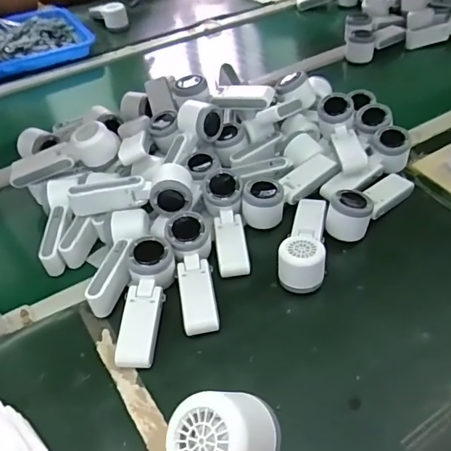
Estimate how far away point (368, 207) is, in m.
0.66
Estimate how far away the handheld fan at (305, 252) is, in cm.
63.9
